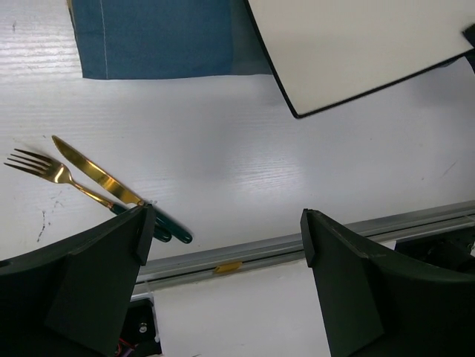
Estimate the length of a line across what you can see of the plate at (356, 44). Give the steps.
Physical size ≈ 18.2 cm
Opposite edges: (268, 59), (456, 59)
Size in the image = 456 − 268 = 188 px
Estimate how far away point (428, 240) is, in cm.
52.2
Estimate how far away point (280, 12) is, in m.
0.276
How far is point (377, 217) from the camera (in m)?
0.476
